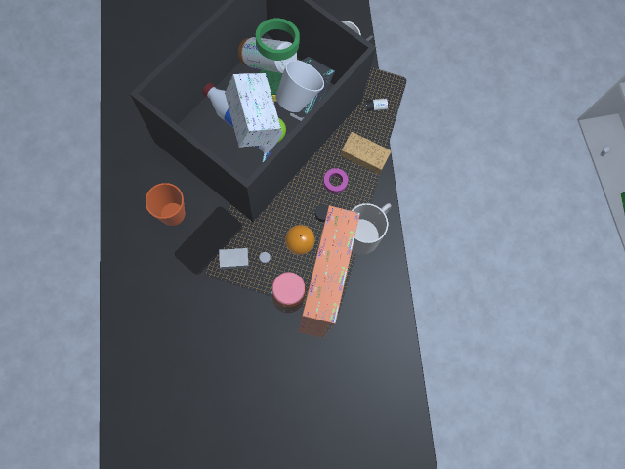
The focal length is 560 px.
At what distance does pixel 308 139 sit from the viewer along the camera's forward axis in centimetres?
117.7

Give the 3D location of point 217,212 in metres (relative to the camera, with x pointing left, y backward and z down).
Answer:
(0.213, -1.252, -0.049)

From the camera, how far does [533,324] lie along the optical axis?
215.7cm

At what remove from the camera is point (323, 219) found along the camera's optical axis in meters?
1.25

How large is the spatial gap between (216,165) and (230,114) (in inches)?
6.14

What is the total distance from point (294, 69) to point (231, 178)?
0.29 meters

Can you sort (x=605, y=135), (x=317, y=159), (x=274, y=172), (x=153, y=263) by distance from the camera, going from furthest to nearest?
1. (x=605, y=135)
2. (x=317, y=159)
3. (x=153, y=263)
4. (x=274, y=172)

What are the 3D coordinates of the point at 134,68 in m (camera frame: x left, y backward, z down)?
(0.429, -1.349, -0.399)

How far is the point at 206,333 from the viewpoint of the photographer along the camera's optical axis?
3.901 ft

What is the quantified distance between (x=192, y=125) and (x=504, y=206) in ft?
4.74

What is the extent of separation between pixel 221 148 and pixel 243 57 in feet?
0.70

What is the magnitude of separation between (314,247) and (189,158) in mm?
332

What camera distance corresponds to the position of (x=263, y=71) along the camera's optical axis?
1.31 m

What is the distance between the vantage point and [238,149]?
1.30 meters

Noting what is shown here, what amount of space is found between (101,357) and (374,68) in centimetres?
91.4

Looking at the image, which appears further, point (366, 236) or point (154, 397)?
point (366, 236)

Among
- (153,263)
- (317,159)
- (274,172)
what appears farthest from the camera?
(317,159)

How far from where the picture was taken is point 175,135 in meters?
1.10

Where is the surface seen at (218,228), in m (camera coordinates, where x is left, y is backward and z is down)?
(0.209, -1.242, -0.014)

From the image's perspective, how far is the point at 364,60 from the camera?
1135 mm

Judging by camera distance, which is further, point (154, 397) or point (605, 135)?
point (605, 135)

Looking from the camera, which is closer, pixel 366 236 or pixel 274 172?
pixel 274 172

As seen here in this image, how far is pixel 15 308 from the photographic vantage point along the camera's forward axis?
6.802 feet
